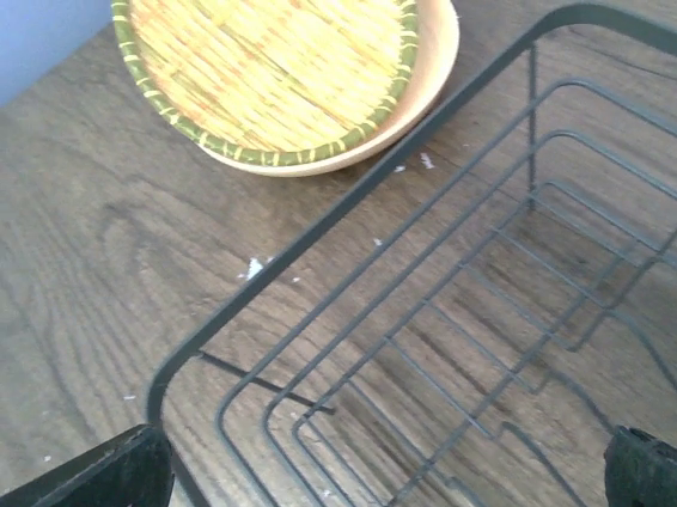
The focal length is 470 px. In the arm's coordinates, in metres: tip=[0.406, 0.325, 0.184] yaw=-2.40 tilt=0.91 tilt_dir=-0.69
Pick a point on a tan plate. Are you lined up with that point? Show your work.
Tan plate: at (439, 29)
Spot straight below the gripper: (441, 491)
Offset right in the image ≈ 0.015 m
Offset up in the image ≈ 0.279 m
Image right, in the arm's axes = (cos(yaw), sin(yaw)) = (cos(-2.40), sin(-2.40)) = (-0.737, -0.675)
Image up, in the arm's axes = (-sin(yaw), cos(yaw)) = (0.675, -0.737)
Move = offset right × image right + offset up × image up = 0.015 × (-0.737, -0.675) + 0.279 × (0.675, -0.737) = (0.177, -0.216) m
Goal = tip + move = (0.406, 0.325) + (0.177, -0.216) = (0.583, 0.109) m
Distance to move = √(0.177² + (-0.216)²) = 0.279 m
Lined up (within 0.02 m)? 0.279 ≥ 0.02, so no
